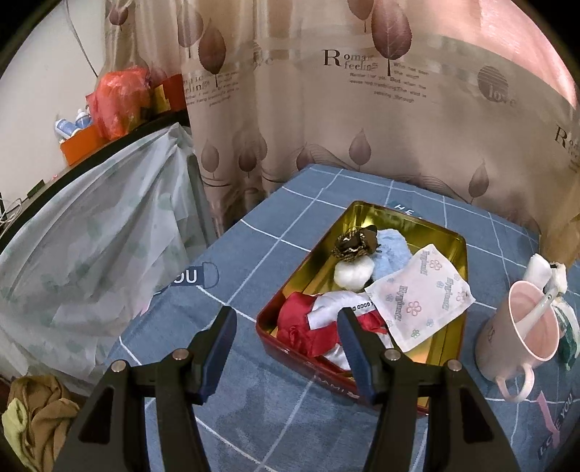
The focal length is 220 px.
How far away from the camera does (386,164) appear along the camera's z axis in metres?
0.438

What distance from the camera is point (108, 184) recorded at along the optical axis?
43.5 centimetres

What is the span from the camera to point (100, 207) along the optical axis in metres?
0.433

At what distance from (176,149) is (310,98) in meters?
0.414

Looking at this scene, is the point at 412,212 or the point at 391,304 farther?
the point at 412,212

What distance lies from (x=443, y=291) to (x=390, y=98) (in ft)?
1.261

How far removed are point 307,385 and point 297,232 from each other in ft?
0.723

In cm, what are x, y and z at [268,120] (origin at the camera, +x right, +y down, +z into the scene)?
(-4.1, -30.1, 45.4)

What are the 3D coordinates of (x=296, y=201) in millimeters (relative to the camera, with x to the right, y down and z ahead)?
(19, -89, 398)

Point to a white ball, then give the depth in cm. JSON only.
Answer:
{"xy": [353, 273], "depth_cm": 23.1}

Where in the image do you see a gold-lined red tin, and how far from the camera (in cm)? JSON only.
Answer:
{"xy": [455, 329], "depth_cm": 16.3}

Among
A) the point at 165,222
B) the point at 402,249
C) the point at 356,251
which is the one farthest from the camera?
the point at 165,222

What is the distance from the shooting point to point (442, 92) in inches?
10.43

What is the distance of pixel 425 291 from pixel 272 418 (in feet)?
0.600

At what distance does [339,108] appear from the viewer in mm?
407

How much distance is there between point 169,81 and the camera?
47.6cm

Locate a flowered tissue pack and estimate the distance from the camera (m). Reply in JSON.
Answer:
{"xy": [422, 294], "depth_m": 0.181}

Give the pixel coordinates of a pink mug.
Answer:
(515, 336)

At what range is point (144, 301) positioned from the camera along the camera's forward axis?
1.897 feet

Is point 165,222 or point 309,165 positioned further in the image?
point 165,222

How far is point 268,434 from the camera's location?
14.3cm
